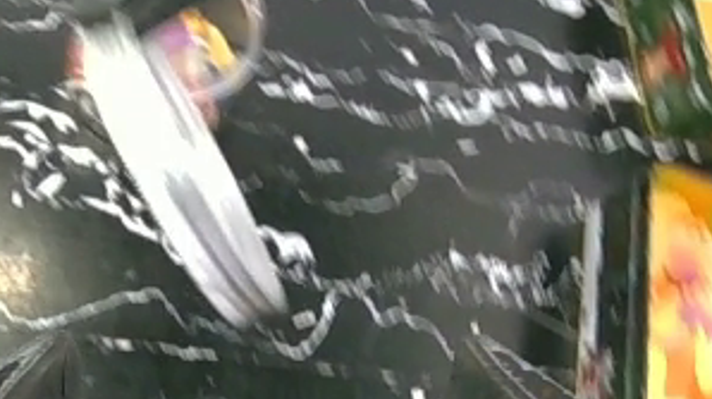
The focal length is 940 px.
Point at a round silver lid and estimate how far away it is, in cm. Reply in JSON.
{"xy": [156, 130], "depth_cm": 19.0}
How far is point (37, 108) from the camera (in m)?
0.434
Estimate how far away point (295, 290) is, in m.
0.440
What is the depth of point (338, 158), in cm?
47.4
